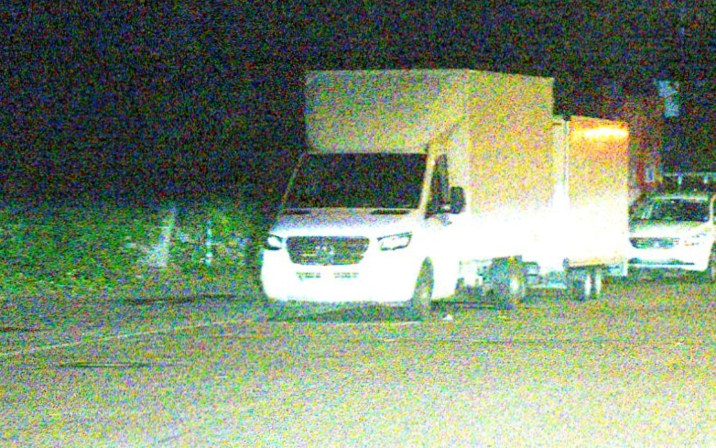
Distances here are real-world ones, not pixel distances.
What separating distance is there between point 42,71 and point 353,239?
11525 mm

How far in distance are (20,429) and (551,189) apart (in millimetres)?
21564

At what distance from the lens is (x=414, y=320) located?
38.2 meters

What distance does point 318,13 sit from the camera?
145 feet

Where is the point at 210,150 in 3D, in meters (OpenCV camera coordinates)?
(-2.13, -1.05, 45.42)

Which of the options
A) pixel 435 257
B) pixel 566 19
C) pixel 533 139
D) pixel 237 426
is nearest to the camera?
pixel 237 426

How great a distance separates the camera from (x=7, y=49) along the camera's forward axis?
46.0 meters

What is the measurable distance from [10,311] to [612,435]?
20390mm

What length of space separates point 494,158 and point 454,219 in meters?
1.59

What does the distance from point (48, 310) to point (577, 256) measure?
8191 millimetres

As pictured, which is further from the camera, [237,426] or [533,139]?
[533,139]

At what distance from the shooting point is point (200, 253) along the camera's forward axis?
155 ft

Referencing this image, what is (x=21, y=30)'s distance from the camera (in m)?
46.6

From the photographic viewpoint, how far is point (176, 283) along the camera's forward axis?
154 ft

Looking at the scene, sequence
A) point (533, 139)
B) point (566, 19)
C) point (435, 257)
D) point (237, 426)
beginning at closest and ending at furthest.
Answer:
point (237, 426)
point (435, 257)
point (533, 139)
point (566, 19)

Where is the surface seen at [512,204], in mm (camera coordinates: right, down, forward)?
(2009, -252, 40835)

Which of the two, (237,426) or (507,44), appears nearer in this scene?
(237,426)

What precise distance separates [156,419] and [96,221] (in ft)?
70.1

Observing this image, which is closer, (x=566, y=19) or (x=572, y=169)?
(x=572, y=169)

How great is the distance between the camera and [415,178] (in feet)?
129

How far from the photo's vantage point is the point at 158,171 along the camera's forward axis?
45.3 meters

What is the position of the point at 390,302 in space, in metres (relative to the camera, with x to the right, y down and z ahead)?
(0.39, 0.95, 37.82)

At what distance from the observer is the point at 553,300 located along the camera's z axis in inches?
1697
